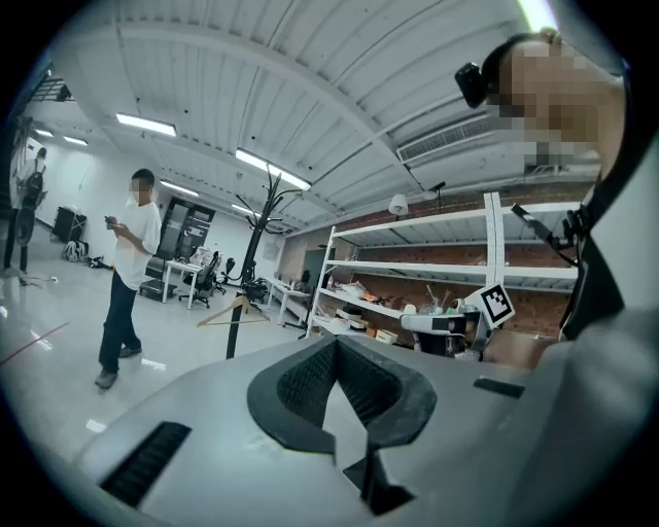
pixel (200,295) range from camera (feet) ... 9.1
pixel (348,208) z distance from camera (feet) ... 11.6
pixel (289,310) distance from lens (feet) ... 14.3
